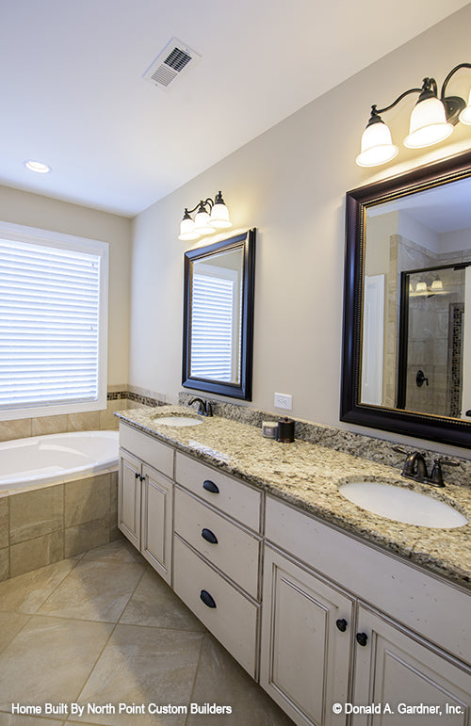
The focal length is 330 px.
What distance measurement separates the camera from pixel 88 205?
311 centimetres

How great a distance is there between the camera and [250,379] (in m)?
2.02

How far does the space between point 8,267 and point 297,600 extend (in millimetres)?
3115

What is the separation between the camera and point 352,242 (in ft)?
4.90

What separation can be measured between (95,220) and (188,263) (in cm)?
134

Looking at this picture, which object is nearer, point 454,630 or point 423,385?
point 454,630

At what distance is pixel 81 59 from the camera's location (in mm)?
1496

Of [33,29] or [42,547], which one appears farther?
[42,547]

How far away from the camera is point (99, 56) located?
58.0 inches

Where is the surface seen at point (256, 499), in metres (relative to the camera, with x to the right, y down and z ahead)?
(0.08, 0.50, 1.23)

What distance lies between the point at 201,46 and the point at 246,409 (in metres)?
1.74

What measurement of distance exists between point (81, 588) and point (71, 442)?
4.50 ft

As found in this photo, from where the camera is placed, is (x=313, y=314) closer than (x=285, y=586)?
No

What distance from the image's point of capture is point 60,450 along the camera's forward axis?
9.72ft

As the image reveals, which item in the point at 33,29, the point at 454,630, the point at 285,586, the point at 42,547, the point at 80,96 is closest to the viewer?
the point at 454,630

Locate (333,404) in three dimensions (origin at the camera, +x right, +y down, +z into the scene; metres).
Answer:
(0.47, 0.20, 1.60)

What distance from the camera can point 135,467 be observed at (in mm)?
2088

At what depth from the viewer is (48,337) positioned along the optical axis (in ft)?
9.91

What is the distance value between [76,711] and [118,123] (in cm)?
278

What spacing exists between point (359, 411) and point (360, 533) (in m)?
0.66

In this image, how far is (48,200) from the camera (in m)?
2.94

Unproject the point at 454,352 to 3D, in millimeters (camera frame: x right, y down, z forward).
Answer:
(791, -37, 1208)

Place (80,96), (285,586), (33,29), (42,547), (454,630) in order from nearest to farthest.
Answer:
1. (454,630)
2. (285,586)
3. (33,29)
4. (80,96)
5. (42,547)
